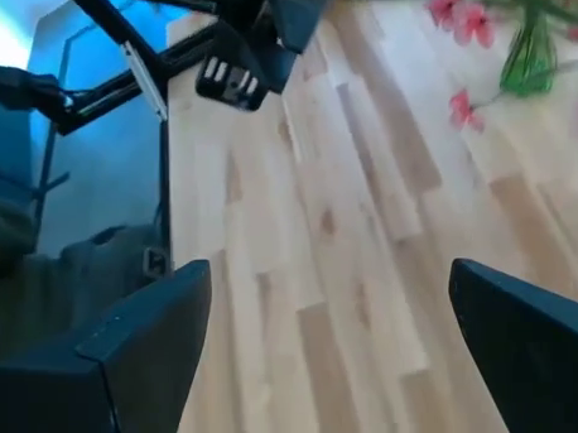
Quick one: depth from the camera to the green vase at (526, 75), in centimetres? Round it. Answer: 48 cm
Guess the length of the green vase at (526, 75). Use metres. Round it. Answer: 0.09 m
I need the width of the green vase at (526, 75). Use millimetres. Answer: 53 mm
